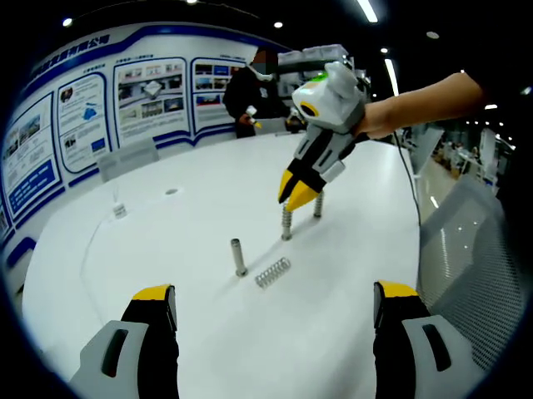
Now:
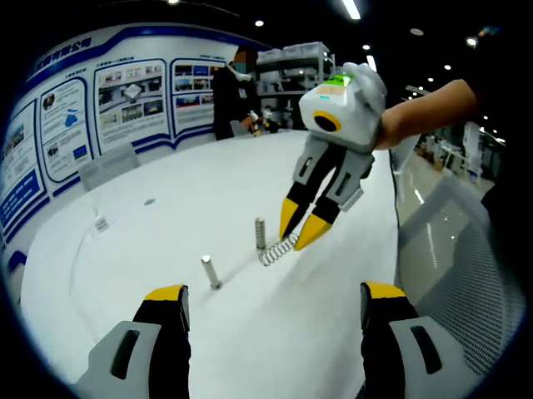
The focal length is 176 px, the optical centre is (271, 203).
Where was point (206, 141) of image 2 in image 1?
[226, 139]
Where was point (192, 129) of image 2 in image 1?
[213, 127]
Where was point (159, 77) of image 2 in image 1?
[179, 75]
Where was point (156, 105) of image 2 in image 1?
[176, 103]
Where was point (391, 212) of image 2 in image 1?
[412, 210]
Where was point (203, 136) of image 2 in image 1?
[224, 135]
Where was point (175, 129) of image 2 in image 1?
[195, 126]
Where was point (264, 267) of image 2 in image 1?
[291, 256]
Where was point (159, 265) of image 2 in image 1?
[180, 251]
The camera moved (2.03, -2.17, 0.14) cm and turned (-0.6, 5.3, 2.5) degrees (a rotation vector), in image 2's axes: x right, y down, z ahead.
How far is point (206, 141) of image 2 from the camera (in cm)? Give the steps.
Match in image 1: (226, 139)
Lens distortion: too large to triangulate
Depth ≈ 237.8 cm
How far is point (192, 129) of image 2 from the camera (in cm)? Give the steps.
Match in image 1: (213, 127)
Lens distortion: too large to triangulate
Depth ≈ 211.1 cm
